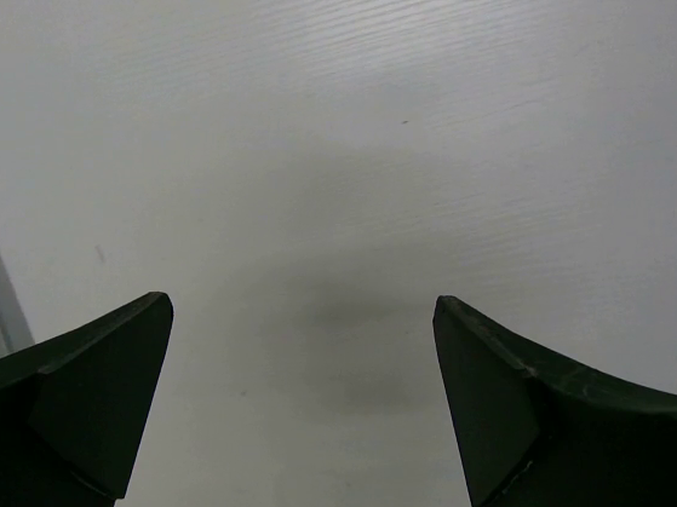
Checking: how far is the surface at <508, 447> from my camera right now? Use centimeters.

Looks like 9.3cm.

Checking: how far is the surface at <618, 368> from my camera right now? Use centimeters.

Looks like 30.8cm.

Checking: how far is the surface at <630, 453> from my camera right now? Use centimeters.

Looks like 5.7cm.

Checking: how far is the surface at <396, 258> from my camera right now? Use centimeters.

Looks like 30.4cm.

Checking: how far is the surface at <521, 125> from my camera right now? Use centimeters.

Looks like 27.5cm.

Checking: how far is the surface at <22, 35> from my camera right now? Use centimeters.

Looks like 29.0cm.

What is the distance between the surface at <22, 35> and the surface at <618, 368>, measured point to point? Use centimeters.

Somewhere around 43.4cm.

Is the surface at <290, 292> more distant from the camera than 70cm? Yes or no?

No.

